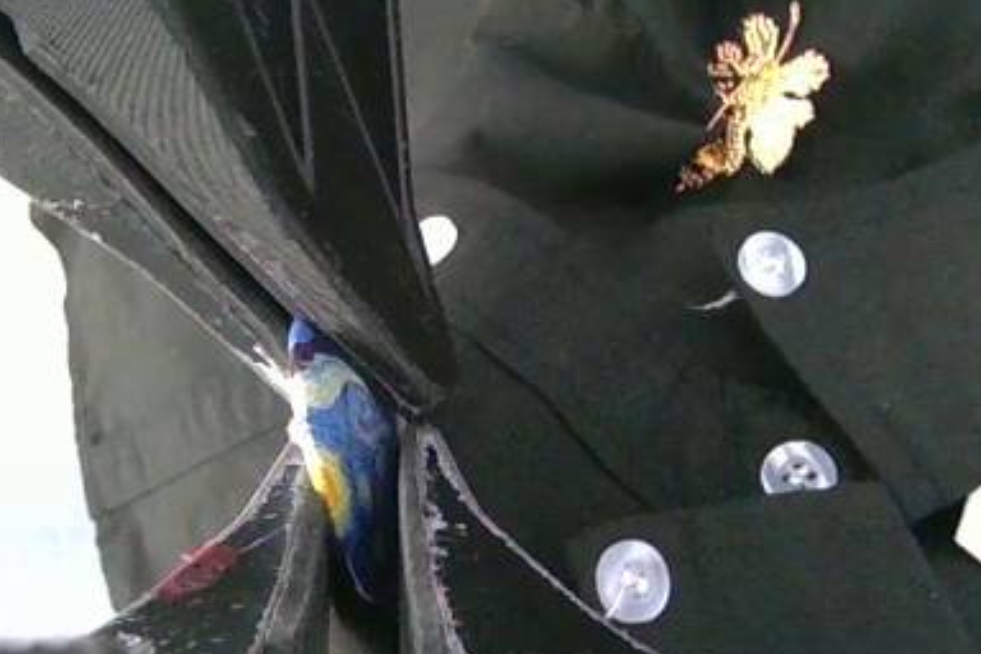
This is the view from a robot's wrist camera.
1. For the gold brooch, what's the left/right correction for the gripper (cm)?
right by 8.7 cm
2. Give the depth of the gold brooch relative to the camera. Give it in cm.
22.6 cm
